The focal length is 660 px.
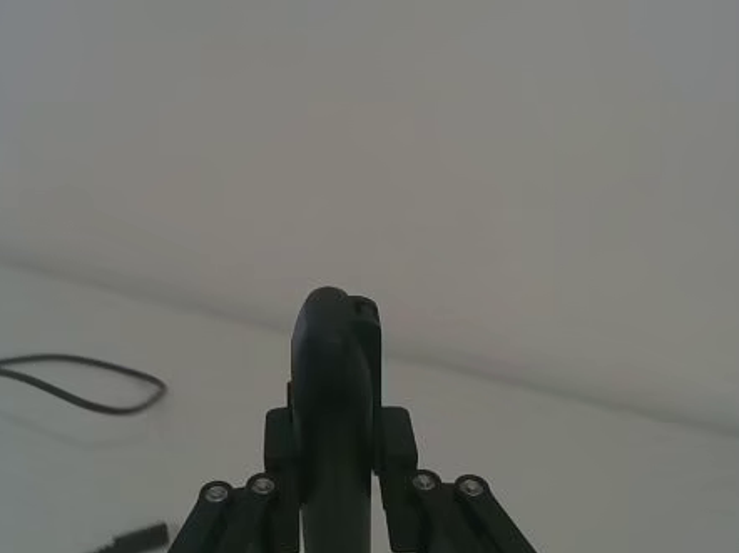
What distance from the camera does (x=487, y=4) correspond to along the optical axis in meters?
0.476

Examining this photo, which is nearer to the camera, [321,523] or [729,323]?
[321,523]

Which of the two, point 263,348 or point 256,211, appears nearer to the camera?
point 263,348

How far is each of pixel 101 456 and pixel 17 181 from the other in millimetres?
393

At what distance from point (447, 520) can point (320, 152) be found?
0.449 meters

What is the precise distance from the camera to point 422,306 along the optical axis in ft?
1.905

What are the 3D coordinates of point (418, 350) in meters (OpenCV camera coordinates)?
(0.043, 0.065, 0.589)

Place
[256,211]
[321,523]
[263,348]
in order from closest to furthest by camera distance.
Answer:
[321,523] < [263,348] < [256,211]

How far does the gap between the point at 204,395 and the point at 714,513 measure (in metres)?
0.322

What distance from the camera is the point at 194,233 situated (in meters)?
0.619

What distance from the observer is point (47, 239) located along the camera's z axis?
0.662 m

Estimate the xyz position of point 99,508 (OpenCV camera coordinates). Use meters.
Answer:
(-0.148, 0.128, 0.345)

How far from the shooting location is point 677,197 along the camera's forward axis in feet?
1.618

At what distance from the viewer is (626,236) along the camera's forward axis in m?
0.515

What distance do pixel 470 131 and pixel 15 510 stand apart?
0.402 metres

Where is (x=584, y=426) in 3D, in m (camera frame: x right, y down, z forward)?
(0.145, 0.103, 0.458)

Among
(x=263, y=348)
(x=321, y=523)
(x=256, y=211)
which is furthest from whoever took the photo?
(x=256, y=211)

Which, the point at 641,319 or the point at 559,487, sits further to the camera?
the point at 641,319

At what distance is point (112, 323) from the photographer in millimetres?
506

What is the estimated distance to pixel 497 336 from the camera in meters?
0.568

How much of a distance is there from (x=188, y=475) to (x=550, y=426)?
24.2 cm

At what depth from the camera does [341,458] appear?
15.3cm

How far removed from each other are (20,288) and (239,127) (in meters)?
0.234
